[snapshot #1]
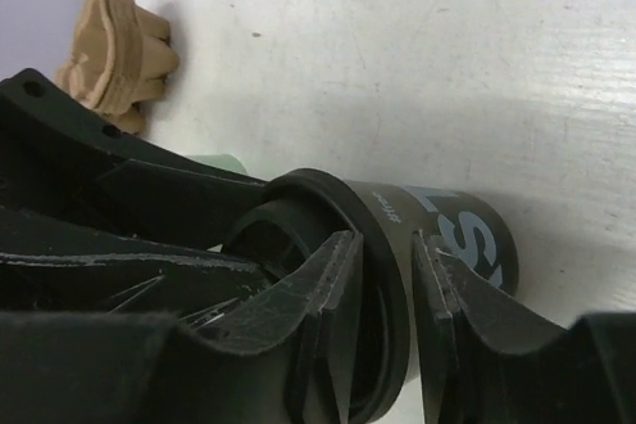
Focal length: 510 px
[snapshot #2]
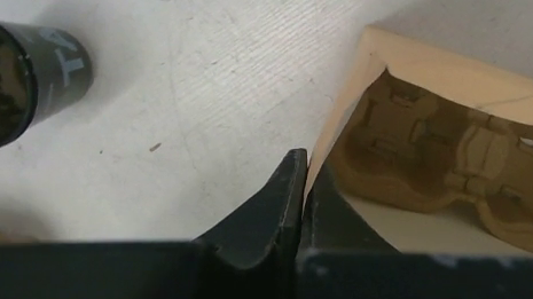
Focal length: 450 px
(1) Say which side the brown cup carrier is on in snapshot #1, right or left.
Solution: left
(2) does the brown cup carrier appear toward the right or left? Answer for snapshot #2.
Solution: right
